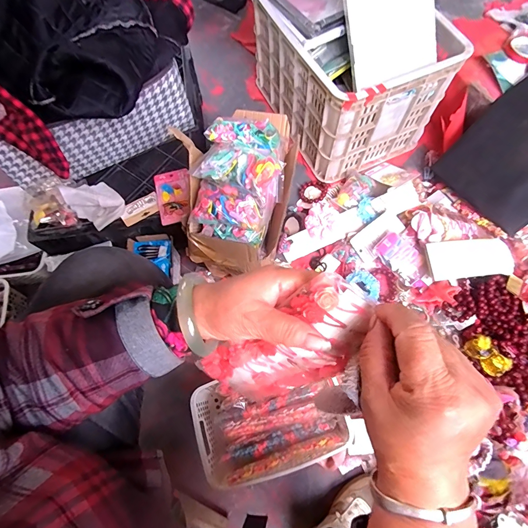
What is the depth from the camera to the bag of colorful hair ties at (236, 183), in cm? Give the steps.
Edges: (236, 120), (236, 241)
Physical size across the line of sight ≈ 23.7 cm
Size in the image = 241 − 120 = 121 px
Focal length ≈ 330 px
Depth = focal length × physical size / size in the image = 330 × 23.7 / 121 = 64.6 cm
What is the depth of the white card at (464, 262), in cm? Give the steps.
Edges: (427, 262), (512, 255)
Physical size across the line of sight ≈ 20.9 cm
Size in the image = √((512 − 427)² + (262 − 255)²) = 85 px
Depth = focal length × physical size / size in the image = 330 × 20.9 / 85 = 81.1 cm
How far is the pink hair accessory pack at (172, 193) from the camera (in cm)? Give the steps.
Edges: (172, 171), (172, 224)
Physical size across the line of sight ≈ 12.1 cm
Size in the image = 224 − 171 = 53 px
Depth = focal length × physical size / size in the image = 330 × 12.1 / 53 = 75.3 cm
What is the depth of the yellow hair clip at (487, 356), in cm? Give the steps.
Edges: (470, 338), (505, 373)
Physical size across the line of sight ≈ 10.7 cm
Size in the image = √((505 − 470)² + (373 − 338)²) = 49 px
Depth = focal length × physical size / size in the image = 330 × 10.7 / 49 = 72.1 cm
